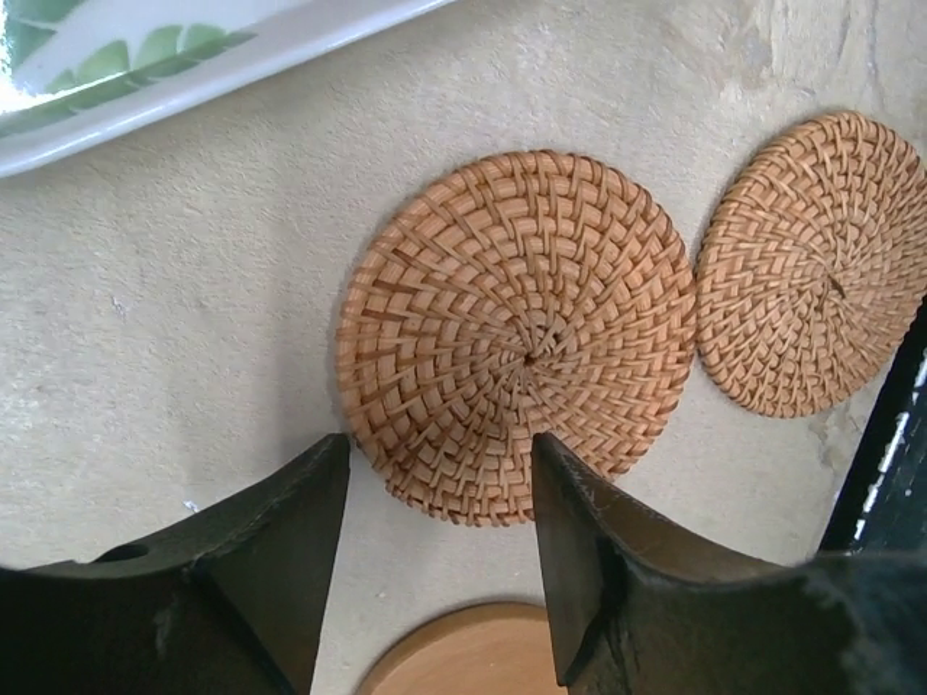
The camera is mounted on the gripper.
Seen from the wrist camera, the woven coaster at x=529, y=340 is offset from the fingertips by 2.4 cm to the right.
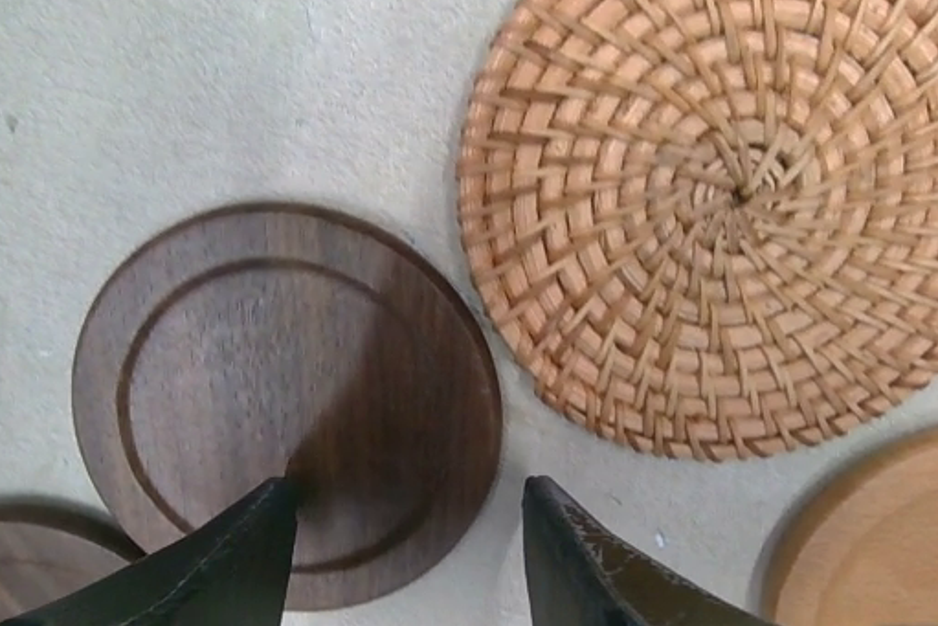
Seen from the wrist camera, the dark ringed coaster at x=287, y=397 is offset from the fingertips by 2.5 cm to the left.
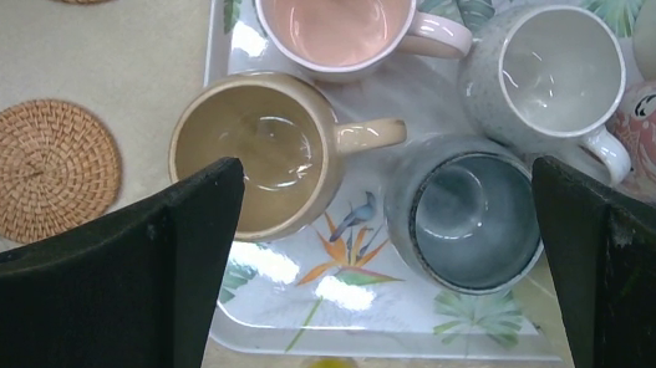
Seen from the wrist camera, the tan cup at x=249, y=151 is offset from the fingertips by 9.4 cm to the left.
